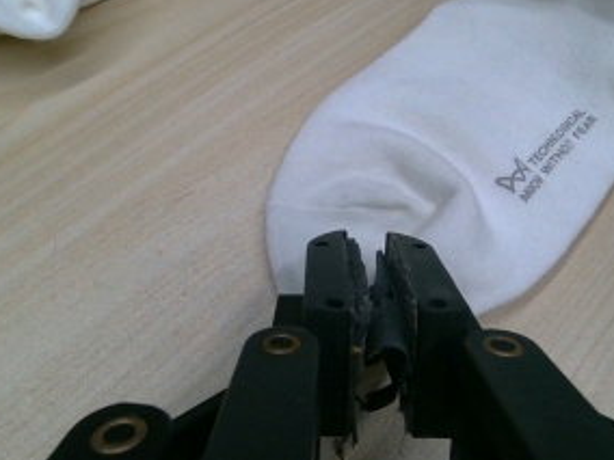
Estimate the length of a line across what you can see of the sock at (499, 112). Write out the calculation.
Actual span ~ 8.2 cm
Edges: (412, 33), (597, 202)
Span in pixels = sqrt((597 - 412)**2 + (202 - 33)**2) = 251 px
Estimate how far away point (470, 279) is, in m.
0.10
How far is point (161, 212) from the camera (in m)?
0.12
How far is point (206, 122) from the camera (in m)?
0.14
